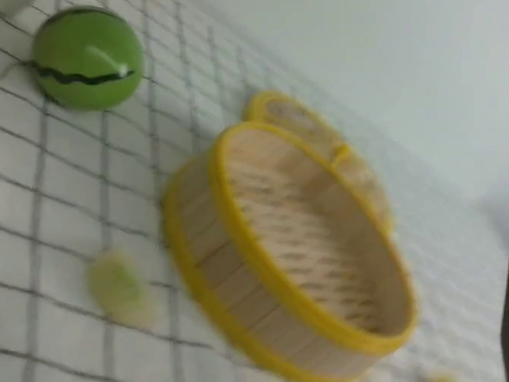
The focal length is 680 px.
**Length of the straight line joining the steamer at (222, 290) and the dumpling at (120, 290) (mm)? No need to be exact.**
72 millimetres

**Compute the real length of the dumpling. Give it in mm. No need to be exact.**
52 millimetres

